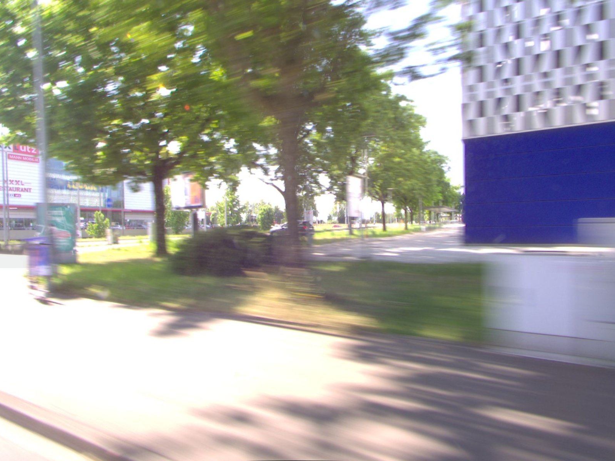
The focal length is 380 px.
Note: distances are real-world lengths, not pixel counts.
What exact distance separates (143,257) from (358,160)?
30239 millimetres

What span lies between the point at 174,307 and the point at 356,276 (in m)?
4.55

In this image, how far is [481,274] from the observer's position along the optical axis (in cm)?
899

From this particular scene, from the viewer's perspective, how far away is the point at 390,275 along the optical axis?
9278 mm

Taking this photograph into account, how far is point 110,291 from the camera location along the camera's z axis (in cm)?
784

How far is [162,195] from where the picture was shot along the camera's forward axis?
16552 mm

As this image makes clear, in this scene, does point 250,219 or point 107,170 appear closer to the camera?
point 250,219

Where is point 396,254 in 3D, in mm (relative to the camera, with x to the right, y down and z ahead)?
(3519, 902, 15047)

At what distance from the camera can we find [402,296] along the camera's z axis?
668 cm

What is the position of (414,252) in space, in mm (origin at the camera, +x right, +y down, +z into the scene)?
(4394, 866, 15676)

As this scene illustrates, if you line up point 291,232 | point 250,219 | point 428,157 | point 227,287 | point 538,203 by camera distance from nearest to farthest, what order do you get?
1. point 291,232
2. point 227,287
3. point 250,219
4. point 538,203
5. point 428,157

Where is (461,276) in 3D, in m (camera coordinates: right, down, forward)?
(3.53, 1.02, 8.79)

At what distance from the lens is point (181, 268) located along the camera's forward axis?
1037 cm

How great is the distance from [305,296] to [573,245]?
15.0 metres

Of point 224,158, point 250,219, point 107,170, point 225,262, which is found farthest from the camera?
point 224,158

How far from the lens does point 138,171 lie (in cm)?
1682

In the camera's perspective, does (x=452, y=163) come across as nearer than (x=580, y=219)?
No

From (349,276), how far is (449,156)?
51234mm

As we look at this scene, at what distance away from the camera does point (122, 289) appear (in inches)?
319

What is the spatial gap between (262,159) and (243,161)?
110 inches

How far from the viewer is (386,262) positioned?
38.4 feet

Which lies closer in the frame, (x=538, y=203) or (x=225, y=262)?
(x=225, y=262)

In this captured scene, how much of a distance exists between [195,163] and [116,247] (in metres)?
9.33
